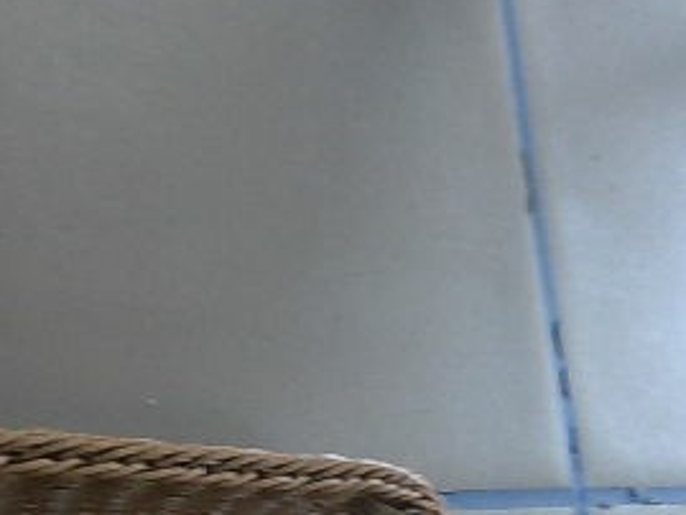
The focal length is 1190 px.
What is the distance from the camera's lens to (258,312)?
0.567 metres

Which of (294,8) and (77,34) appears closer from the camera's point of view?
(77,34)

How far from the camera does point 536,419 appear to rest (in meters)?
0.683

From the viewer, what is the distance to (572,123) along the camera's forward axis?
78.8cm

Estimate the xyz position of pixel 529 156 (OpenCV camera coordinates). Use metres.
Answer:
(0.114, -0.061, 0.747)

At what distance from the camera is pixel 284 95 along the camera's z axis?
62.1 centimetres

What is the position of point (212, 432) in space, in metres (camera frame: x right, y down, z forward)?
(-0.058, 0.078, 0.527)

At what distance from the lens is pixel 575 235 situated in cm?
75.7

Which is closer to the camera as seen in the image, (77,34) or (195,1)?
(77,34)

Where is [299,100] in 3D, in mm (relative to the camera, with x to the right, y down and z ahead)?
(-23, -81, 629)

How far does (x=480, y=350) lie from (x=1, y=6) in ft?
1.027

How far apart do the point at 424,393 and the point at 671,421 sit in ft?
0.736

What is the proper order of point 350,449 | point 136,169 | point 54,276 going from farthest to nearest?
point 350,449 → point 136,169 → point 54,276

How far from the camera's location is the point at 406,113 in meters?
0.681

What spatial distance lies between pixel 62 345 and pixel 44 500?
0.097 metres

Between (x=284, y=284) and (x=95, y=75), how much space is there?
133 millimetres

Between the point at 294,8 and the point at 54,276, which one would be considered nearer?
the point at 54,276

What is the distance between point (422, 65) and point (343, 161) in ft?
0.329

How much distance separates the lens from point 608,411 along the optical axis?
2.389 feet

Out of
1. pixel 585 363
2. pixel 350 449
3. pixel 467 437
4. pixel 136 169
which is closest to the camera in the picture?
pixel 136 169

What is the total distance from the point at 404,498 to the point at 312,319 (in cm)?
13.3

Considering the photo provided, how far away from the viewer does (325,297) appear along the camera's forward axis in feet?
1.966

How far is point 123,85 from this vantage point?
554mm
